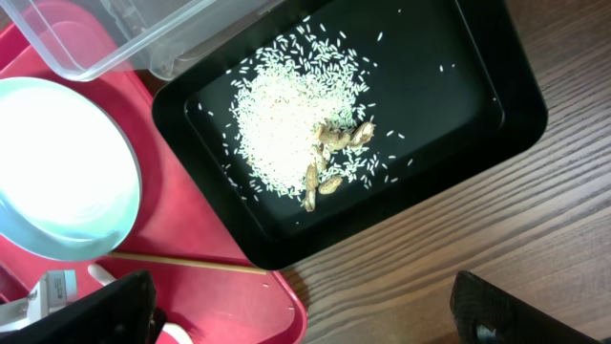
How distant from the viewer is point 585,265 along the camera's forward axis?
0.998ft

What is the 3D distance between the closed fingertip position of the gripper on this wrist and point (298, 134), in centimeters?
20.1

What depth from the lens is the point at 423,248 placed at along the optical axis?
1.022ft

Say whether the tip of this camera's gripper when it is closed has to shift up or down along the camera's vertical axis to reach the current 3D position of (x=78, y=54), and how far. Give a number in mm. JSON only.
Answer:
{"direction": "up", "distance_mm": 108}

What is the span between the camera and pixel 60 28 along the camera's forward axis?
0.192 meters

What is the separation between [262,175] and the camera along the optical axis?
29.9 cm

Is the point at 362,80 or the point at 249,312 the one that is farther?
the point at 249,312

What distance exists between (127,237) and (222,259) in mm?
106

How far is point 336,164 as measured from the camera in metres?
0.291

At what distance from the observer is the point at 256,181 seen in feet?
0.990

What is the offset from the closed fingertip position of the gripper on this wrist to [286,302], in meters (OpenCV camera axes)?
(-0.017, 0.109, 0.246)

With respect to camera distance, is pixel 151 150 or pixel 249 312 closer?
pixel 151 150

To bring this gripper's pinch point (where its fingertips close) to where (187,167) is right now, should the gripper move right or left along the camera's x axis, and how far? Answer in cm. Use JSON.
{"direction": "left", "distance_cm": 9.9}

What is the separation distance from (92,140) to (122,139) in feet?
0.156

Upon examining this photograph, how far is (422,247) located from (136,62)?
0.294 meters

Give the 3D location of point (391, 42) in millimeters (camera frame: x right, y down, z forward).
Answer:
(75, -108, 258)

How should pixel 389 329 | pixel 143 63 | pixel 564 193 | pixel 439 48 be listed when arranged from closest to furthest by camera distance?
pixel 143 63 → pixel 439 48 → pixel 564 193 → pixel 389 329

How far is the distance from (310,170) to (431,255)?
15.3 centimetres

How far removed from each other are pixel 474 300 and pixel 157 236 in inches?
12.58

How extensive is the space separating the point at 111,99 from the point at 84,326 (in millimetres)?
279

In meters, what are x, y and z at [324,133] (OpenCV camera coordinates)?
(0.019, -0.033, 0.272)

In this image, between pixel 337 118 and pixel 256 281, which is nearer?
pixel 337 118

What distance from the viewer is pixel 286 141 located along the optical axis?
0.941 feet

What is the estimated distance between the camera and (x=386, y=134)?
0.917 feet

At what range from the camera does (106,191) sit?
313 millimetres

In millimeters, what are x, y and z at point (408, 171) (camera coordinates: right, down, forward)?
(98, 0, 288)

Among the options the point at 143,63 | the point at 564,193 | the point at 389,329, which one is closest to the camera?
the point at 143,63
